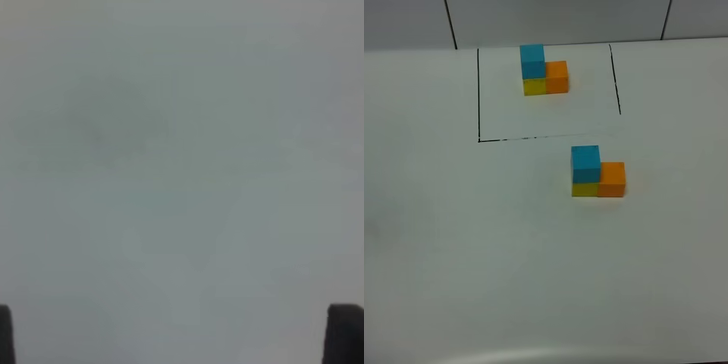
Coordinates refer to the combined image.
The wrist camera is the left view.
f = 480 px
Along the viewing direction, how far away is pixel (x=190, y=30)? (in millimetres) No need to be exact. Format: JSON
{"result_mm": 446}
distance from pixel (x=190, y=30) to pixel (x=15, y=265)? (in millimetres) No need to be exact. Format: JSON
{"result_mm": 261}
Can you tell how far pixel (x=101, y=313) is from the camera? (in millimetres) No need to be exact. Format: JSON
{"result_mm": 323}
